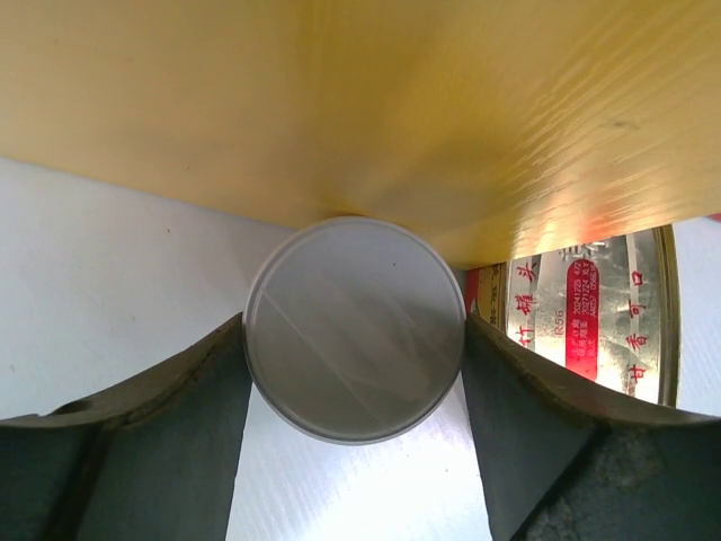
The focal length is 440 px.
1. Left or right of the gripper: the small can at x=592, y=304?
right
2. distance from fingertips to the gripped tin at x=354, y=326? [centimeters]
around 2.0 cm
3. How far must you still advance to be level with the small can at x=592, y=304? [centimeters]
around 1.8 cm
